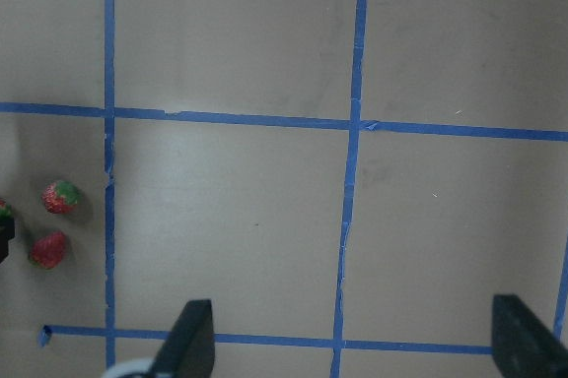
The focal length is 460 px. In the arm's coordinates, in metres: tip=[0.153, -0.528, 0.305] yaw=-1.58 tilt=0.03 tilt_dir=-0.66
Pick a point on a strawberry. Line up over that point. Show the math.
Strawberry: pixel (60, 198)
Where the gripper would land: (325, 175)
Gap right in the picture ≈ -0.255 m
Gap up in the picture ≈ -0.011 m
Picture right, in the arm's axes = (cos(yaw), sin(yaw)) = (cos(-1.58), sin(-1.58)) = (-0.009, -1.000)
Picture up, in the arm's axes = (-sin(yaw), cos(yaw)) = (1.000, -0.009)
Move = gap right · picture right + gap up · picture up = -0.255 · (-0.009, -1.000) + (-0.011) · (1.000, -0.009) = (-0.009, 0.255) m
Goal = tip + move = (0.153, -0.528) + (-0.009, 0.255) = (0.144, -0.273) m
Length of the move = √((-0.009)² + 0.255²) = 0.255 m
Lined up before the move (within 0.02 m)? 0.255 ≥ 0.02, so no
